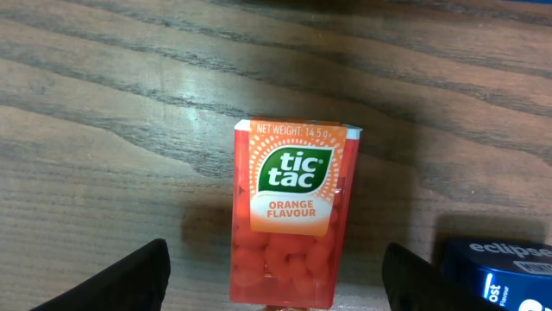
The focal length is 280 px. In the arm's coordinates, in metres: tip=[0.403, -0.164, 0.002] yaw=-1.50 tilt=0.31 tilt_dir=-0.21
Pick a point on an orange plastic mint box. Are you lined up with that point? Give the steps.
Orange plastic mint box: at (296, 155)
Where the gripper would land: (270, 259)
Gap right in the picture ≈ 0.007 m
Gap up in the picture ≈ 0.038 m
Picture right, in the arm's axes = (cos(yaw), sin(yaw)) = (cos(-1.50), sin(-1.50)) = (0.071, -0.997)
Picture up, in the arm's axes = (-sin(yaw), cos(yaw)) = (0.997, 0.071)
Move = gap right * picture right + gap up * picture up = 0.007 * (0.071, -0.997) + 0.038 * (0.997, 0.071) = (0.038, -0.004) m
Goal = tip + move = (0.403, -0.164) + (0.038, -0.004) = (0.441, -0.168) m
Length of the move = sqrt(0.038^2 + (-0.004)^2) = 0.038 m
Lined up (within 0.02 m)? 0.038 >= 0.02, so no
